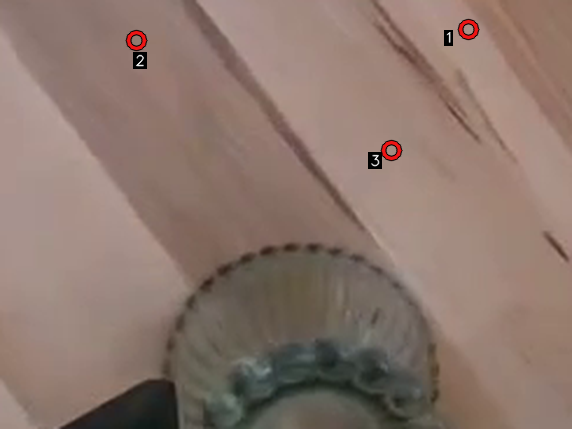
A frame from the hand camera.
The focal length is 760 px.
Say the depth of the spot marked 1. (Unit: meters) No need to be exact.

Approximately 0.20 m.

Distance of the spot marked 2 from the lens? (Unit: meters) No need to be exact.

Approximately 0.20 m.

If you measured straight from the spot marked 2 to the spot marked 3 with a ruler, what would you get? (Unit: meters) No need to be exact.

Approximately 0.07 m.

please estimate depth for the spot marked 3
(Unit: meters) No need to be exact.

Approximately 0.20 m.

